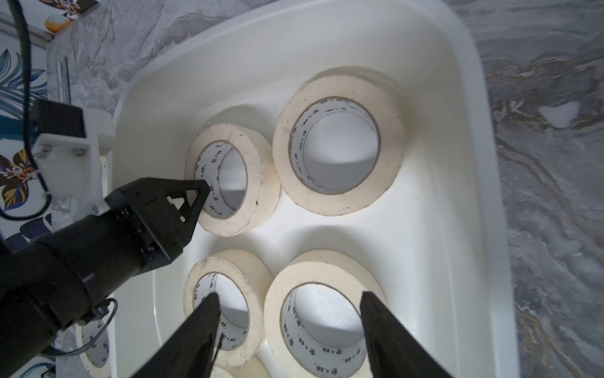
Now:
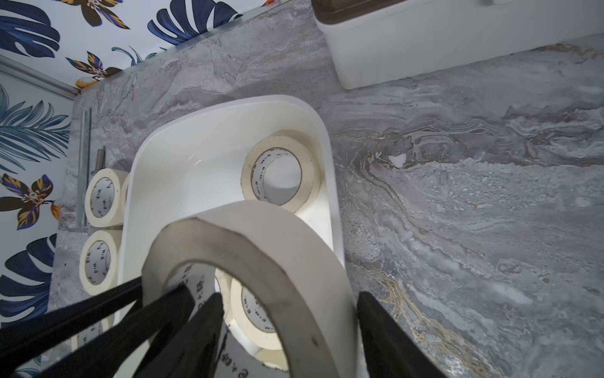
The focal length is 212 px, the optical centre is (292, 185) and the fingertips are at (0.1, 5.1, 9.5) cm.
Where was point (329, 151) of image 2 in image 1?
[479, 79]
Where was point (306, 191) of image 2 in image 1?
[391, 169]
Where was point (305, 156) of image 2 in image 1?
[385, 107]
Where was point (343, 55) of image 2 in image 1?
out of view
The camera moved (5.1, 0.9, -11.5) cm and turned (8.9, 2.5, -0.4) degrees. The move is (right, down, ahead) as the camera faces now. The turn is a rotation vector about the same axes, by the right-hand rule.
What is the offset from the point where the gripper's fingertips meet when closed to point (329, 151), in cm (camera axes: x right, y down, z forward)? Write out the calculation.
In image 1: (479, 79)
Lens distortion: small
With the camera's turn undone = (479, 79) rotated by (-8.9, -2.5, 0.4) degrees = (453, 121)
Shift in x = 453 - 329 = 124 px
Pixels from centre = 453 - 292 = 161 px
Depth = (focal length × move right - pixels from centre × move ahead) / shift = (212 × 5.1 - 161 × (-11.5)) / 124 = (1081.2 - (-1851.5)) / 124 = 2932.7 / 124 = 23.7 cm
Right of the camera ≈ 4.2 cm
Down from the camera ≈ -3.5 cm
From the fingertips = (right, down, depth) - fingertips = (4.2, -3.5, 23.7) - (0.1, 5.1, 9.5) = (4.1, -8.6, 14.2) cm
Between the fingers? no
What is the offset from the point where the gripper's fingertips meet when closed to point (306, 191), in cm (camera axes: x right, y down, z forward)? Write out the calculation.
In image 1: (391, 169)
Lens distortion: small
With the camera's turn undone = (391, 169) rotated by (-8.9, -2.5, 0.4) degrees = (380, 203)
Shift in x = 380 - 306 = 74 px
Pixels from centre = 380 - 292 = 88 px
Depth = (focal length × move right - pixels from centre × move ahead) / shift = (212 × 5.1 - 88 × (-11.5)) / 74 = (1081.2 - (-1012)) / 74 = 2093.2 / 74 = 28.3 cm
Right of the camera = (x - centre x) × depth / focal length = (306 - 292) × 28.3 / 212 = 1.9 cm
Down from the camera = (y - centre y) × depth / focal length = (191 - 185) × 28.3 / 212 = 0.8 cm
From the fingertips = (right, down, depth) - fingertips = (1.9, 0.8, 28.3) - (0.1, 5.1, 9.5) = (1.8, -4.3, 18.8) cm
Between the fingers? no
